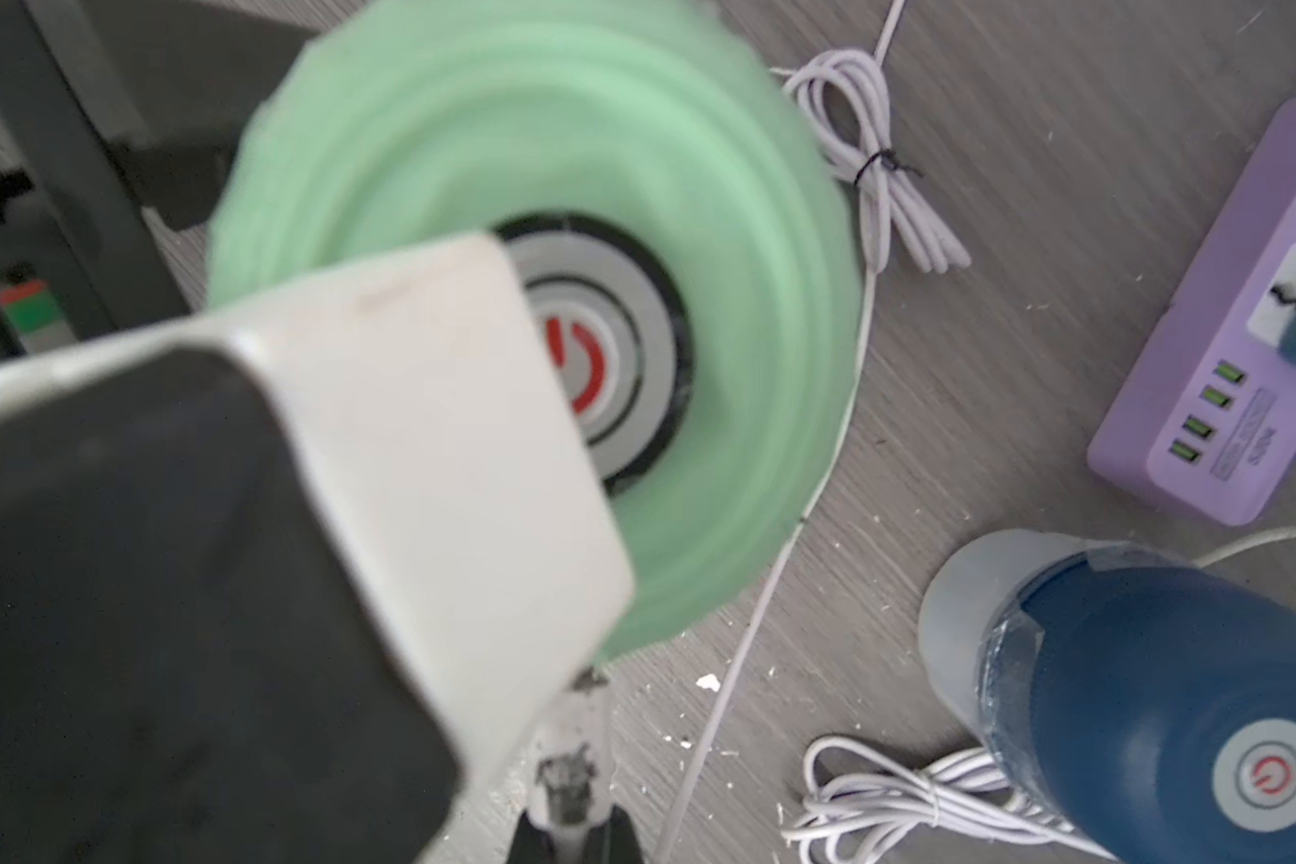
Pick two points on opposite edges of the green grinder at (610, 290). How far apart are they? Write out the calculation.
Real span: about 7.0 cm
Edge pixels: (326, 34), (823, 482)
Span in the image = sqrt((823 - 326)^2 + (482 - 34)^2) = 669 px
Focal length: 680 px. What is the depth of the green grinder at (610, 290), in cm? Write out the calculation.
Distance = focal length * real span / span in the image = 680 * 7.0 / 669 = 7.1 cm
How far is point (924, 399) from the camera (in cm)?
28.4
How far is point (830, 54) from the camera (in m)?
0.267
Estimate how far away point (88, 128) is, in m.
0.086
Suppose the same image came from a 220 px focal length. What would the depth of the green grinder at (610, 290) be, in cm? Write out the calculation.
Distance = focal length * real span / span in the image = 220 * 7.0 / 669 = 2.3 cm
